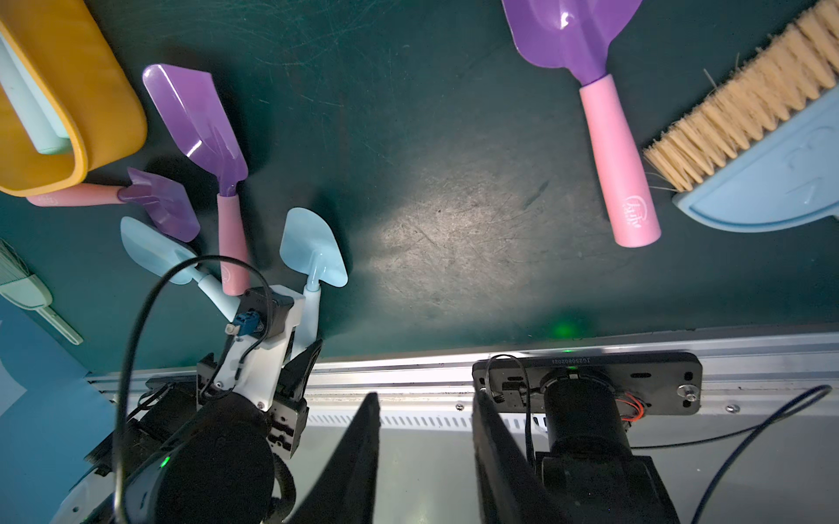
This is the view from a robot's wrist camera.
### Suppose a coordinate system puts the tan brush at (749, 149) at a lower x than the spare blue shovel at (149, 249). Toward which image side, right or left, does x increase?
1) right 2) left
2

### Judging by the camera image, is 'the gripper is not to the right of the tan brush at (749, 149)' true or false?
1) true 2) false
1

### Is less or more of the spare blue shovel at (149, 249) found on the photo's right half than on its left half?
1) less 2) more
1

